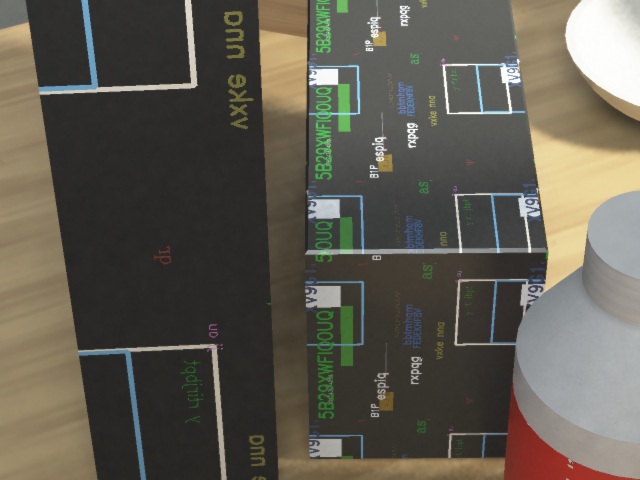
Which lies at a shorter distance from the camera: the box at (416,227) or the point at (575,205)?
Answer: the box at (416,227)
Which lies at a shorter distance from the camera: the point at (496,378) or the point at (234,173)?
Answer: the point at (234,173)
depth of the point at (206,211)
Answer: 38.9 centimetres
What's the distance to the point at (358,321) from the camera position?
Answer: 43.1 centimetres
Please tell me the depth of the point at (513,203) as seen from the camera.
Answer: 42.8 centimetres
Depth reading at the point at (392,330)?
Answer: 43.3 centimetres
